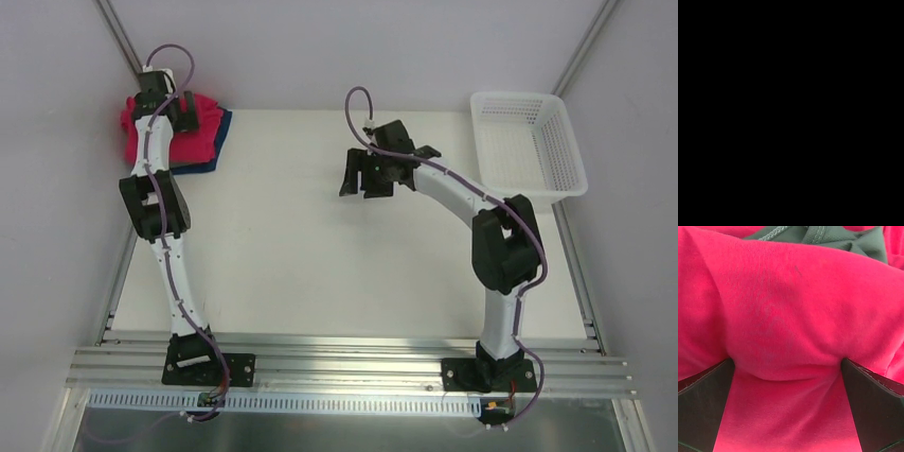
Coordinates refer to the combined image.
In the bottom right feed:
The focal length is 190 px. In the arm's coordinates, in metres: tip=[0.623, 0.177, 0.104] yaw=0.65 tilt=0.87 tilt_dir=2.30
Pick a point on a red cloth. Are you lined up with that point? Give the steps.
Red cloth: at (787, 364)
Going straight down, the gripper lands at: (781, 365)
Gap right in the image ≈ 0.006 m
Gap up in the image ≈ 0.002 m
Image right, in the arm's axes = (cos(yaw), sin(yaw)) = (cos(0.65), sin(0.65)) = (0.796, 0.605)
Image up, in the arm's axes = (-sin(yaw), cos(yaw)) = (-0.605, 0.796)
Move = gap right × image right + gap up × image up = 0.006 × (0.796, 0.605) + 0.002 × (-0.605, 0.796) = (0.004, 0.005) m
Target = tip + move = (0.623, 0.177) + (0.004, 0.005) = (0.627, 0.182) m
Length of the move = √(0.004² + 0.005²) = 0.006 m
Lined up (within 0.02 m)? 0.006 < 0.02, so yes
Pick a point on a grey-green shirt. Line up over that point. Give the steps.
Grey-green shirt: at (825, 237)
Going straight down, the gripper lands at: (781, 365)
Gap right in the image ≈ 0.036 m
Gap up in the image ≈ 0.100 m
Image right, in the arm's axes = (cos(yaw), sin(yaw)) = (cos(0.65), sin(0.65)) = (0.796, 0.605)
Image up, in the arm's axes = (-sin(yaw), cos(yaw)) = (-0.605, 0.796)
Move = gap right × image right + gap up × image up = 0.036 × (0.796, 0.605) + 0.100 × (-0.605, 0.796) = (-0.032, 0.101) m
Target = tip + move = (0.623, 0.177) + (-0.032, 0.101) = (0.591, 0.278) m
Length of the move = √((-0.032)² + 0.101²) = 0.106 m
Lined up to begin with (within 0.02 m)? 0.106 ≥ 0.02, so no
